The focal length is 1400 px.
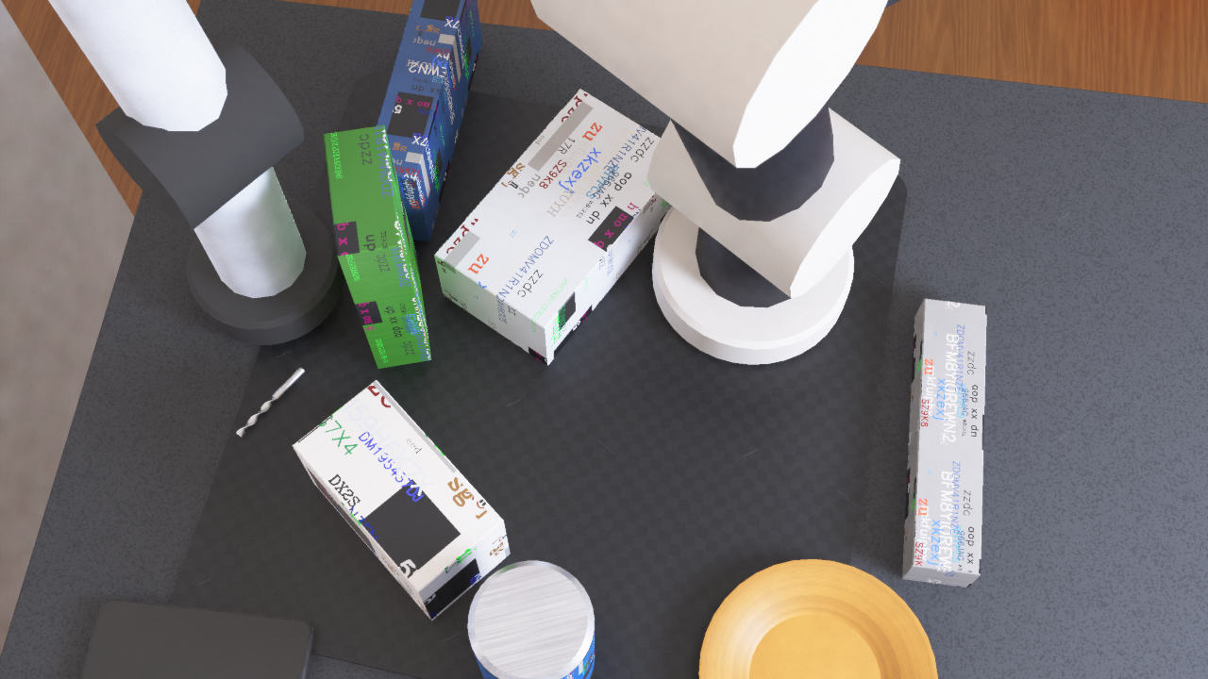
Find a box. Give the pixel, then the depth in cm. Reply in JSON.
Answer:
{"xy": [556, 228], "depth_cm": 96.8}

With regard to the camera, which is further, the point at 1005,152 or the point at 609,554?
the point at 1005,152

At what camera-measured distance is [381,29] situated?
1117 mm

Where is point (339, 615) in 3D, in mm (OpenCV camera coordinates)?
(-175, 182, 922)

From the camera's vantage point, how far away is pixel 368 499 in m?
0.873

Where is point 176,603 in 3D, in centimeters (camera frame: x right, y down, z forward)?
(-28.3, 17.5, 92.5)

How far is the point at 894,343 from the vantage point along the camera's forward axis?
39.66 inches

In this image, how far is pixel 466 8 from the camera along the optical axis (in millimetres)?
1027

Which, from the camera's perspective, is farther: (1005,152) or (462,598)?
(1005,152)

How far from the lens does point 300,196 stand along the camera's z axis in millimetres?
1054

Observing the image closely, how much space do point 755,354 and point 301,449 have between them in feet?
1.040

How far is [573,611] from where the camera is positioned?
81.3cm

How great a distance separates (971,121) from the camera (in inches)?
42.73

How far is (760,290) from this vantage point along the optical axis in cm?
95.4

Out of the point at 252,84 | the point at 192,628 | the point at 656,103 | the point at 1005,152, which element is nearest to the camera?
the point at 656,103

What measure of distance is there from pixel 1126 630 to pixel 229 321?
2.107 feet

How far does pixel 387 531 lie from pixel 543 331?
0.174 metres

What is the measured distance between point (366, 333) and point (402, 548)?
15.8cm
